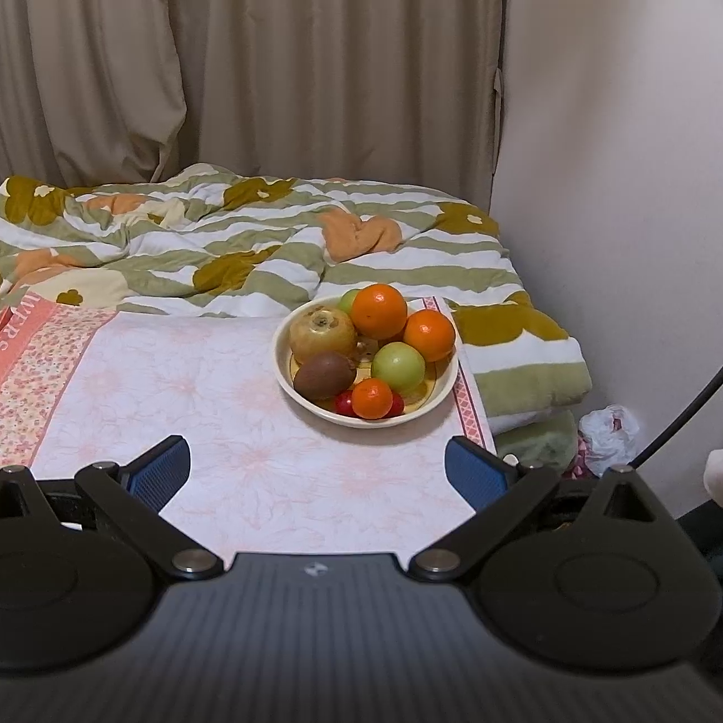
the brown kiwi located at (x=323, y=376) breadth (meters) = 0.06
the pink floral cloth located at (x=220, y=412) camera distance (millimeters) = 419
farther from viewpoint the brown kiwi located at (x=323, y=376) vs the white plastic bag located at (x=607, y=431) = white plastic bag
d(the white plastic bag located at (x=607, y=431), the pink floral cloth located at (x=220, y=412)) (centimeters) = 75
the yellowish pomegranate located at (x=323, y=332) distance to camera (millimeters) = 423
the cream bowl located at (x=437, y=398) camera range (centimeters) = 39
